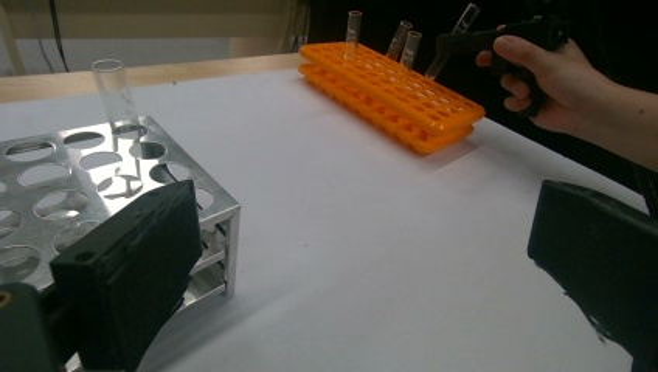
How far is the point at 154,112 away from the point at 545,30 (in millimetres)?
423

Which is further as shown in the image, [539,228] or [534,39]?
[534,39]

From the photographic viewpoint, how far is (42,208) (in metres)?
0.140

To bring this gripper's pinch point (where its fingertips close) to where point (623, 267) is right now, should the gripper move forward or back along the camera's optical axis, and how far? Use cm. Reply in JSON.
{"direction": "back", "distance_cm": 4.4}

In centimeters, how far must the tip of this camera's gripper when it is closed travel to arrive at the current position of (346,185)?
21.0

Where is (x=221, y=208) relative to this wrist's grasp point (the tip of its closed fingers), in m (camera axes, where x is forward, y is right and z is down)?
(0.051, -0.062, 0.005)

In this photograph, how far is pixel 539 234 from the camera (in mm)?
88

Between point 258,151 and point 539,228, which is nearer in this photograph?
point 539,228

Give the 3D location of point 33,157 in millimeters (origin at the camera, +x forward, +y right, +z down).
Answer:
(173, -153, -14)

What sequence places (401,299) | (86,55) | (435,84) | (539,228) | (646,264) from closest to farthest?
1. (646,264)
2. (539,228)
3. (401,299)
4. (435,84)
5. (86,55)

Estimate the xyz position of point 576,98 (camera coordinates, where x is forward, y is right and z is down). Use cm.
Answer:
(36.3, 27.2, -9.5)

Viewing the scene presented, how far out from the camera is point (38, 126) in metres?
0.291

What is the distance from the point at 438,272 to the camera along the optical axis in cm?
26.0

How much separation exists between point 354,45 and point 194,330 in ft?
1.187

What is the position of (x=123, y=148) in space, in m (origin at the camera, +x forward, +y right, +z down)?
(0.181, -0.111, -0.020)

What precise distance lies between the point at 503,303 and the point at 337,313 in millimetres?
130

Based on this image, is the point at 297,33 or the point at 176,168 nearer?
the point at 176,168

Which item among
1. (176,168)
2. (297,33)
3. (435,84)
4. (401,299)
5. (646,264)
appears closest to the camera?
(646,264)

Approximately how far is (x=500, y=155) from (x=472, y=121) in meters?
0.072

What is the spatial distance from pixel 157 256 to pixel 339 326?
0.161 meters

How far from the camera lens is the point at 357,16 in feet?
1.287

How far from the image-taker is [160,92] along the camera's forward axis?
1.256 feet

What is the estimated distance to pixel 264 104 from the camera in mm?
414

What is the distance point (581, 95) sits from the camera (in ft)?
1.178

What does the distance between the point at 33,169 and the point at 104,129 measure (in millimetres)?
43

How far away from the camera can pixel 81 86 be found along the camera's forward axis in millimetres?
394

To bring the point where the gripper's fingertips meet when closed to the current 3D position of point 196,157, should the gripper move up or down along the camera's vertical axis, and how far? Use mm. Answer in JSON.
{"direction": "up", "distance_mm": 32}
